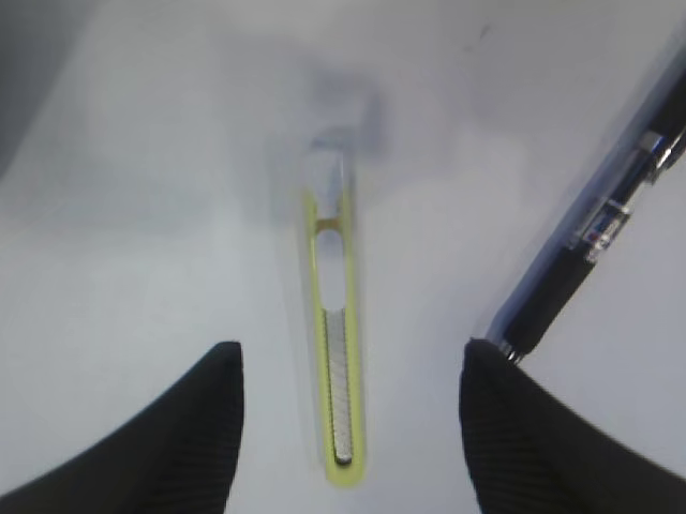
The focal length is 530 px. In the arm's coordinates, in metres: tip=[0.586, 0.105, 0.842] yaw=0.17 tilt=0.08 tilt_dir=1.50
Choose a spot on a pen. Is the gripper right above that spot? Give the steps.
Pen: pixel (658, 149)
Where the gripper would land: (348, 285)
Offset right in the picture ≈ 0.097 m
Offset up in the picture ≈ 0.044 m
Picture right, in the arm's axes = (cos(yaw), sin(yaw)) = (cos(0.17), sin(0.17)) = (0.986, 0.169)
Picture up, in the arm's axes = (-sin(yaw), cos(yaw)) = (-0.169, 0.986)
Move = offset right × picture right + offset up × picture up = 0.097 × (0.986, 0.169) + 0.044 × (-0.169, 0.986) = (0.088, 0.060) m
New position = tip + move = (0.586, 0.105) + (0.088, 0.060) = (0.674, 0.165) m
Distance to move = √(0.088² + 0.060²) = 0.107 m
Lined up (within 0.02 m)? 0.107 ≥ 0.02, so no
